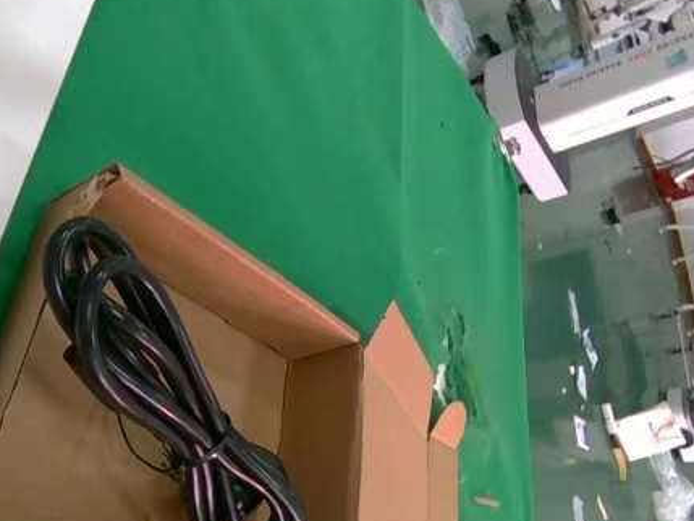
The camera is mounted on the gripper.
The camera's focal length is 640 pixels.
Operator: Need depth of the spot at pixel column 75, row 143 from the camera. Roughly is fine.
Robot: Looks like 1 foot.
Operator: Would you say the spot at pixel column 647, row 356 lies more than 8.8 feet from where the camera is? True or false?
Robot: True
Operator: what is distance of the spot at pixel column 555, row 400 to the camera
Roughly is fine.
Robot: Approximately 10 feet.
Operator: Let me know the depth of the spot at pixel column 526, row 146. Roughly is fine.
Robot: The camera is 9 feet from the spot at pixel column 526, row 146.
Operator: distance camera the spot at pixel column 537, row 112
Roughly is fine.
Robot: About 9 feet from the camera.
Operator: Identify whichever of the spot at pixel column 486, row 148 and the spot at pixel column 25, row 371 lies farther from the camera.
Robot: Farther: the spot at pixel column 486, row 148
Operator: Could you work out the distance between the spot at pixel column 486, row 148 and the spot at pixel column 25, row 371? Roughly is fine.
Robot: Around 2 feet.
